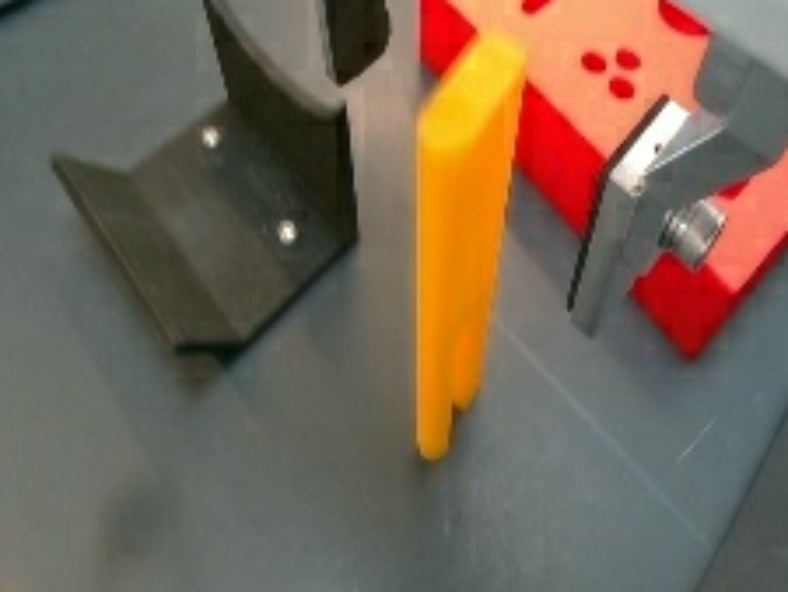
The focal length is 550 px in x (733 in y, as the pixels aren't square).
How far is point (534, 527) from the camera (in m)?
0.242
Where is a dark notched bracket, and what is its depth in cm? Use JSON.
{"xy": [239, 211], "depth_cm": 30.5}
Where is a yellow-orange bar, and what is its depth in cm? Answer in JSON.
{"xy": [467, 131], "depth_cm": 13.6}
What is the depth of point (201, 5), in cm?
39.8
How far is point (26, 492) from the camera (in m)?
0.240
